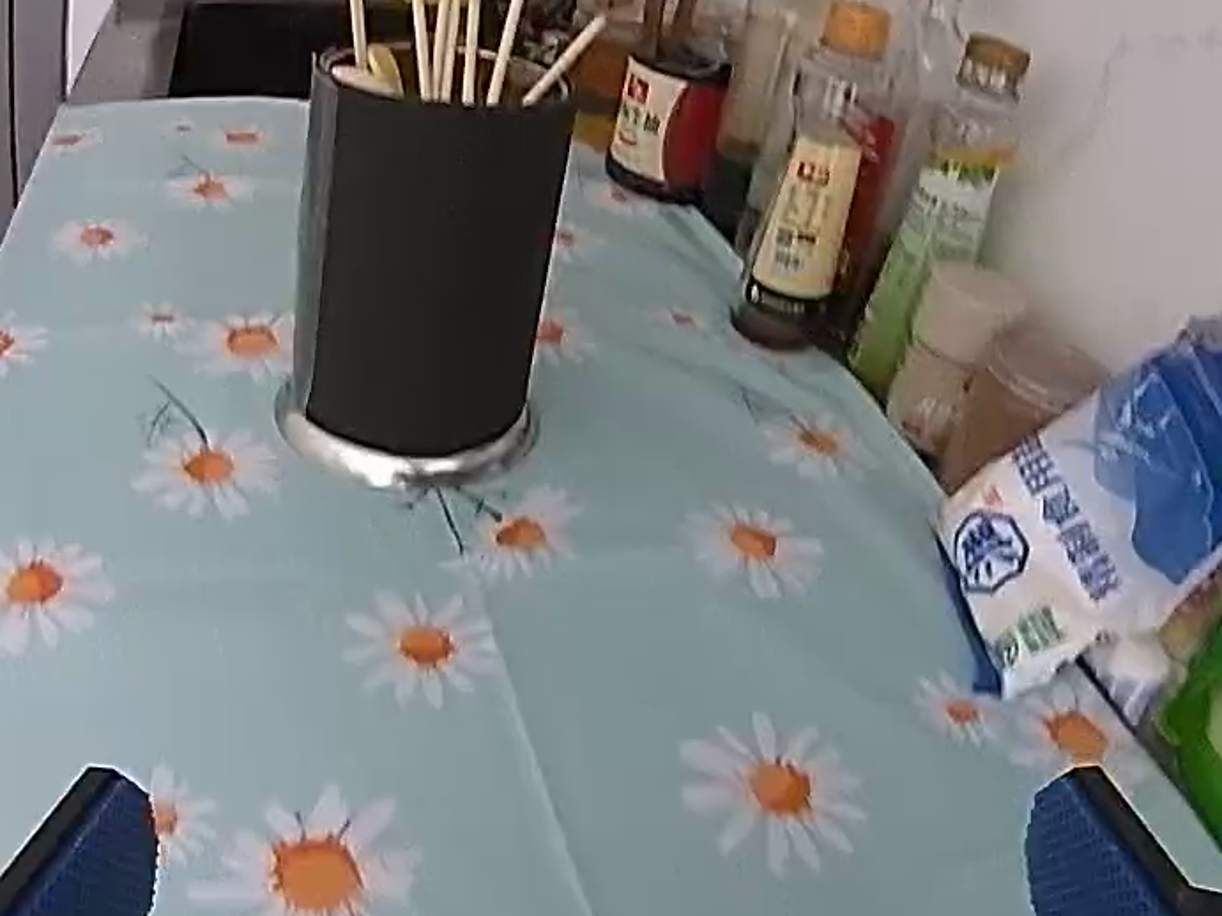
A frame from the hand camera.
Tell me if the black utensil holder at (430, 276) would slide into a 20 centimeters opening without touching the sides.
Yes.
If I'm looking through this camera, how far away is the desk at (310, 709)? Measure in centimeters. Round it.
Around 35 centimeters.
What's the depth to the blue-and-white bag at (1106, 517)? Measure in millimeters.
Around 424 millimeters.
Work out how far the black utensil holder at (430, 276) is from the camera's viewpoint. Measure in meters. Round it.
Around 0.41 meters.
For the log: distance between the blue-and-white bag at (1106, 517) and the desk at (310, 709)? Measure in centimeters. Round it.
Around 32 centimeters.
